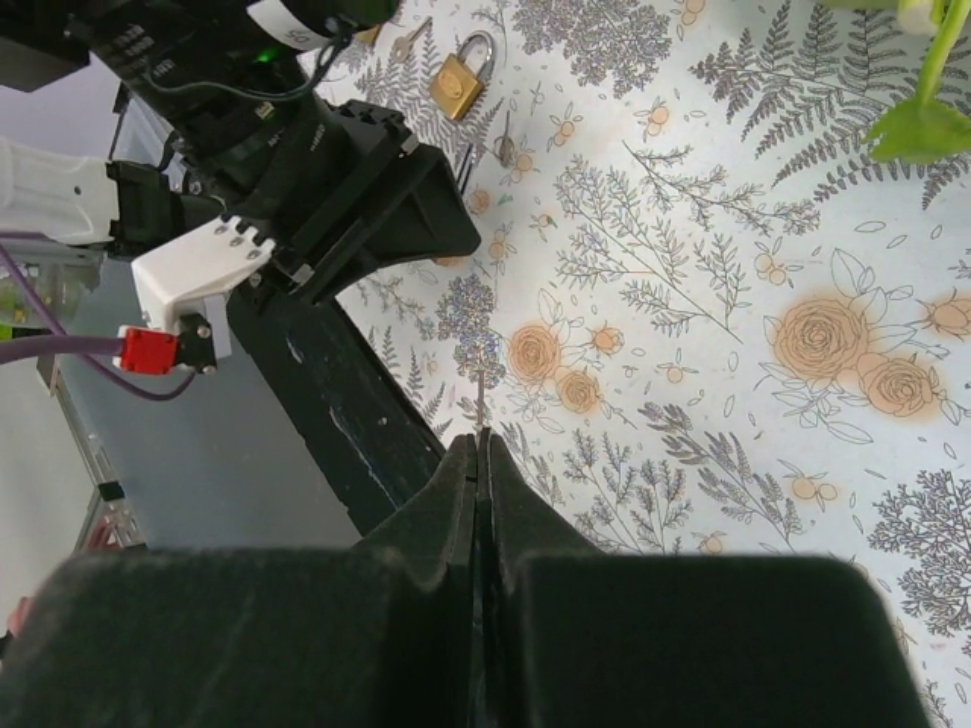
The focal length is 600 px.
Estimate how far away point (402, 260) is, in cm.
31.5
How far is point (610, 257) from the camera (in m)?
0.364
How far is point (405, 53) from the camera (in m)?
0.457
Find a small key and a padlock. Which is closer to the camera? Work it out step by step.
Small key: at (402, 44), depth: about 45.8 cm
Padlock: at (457, 87), depth: about 41.4 cm
Compare the depths: 41.4 < 45.8
Closer: padlock
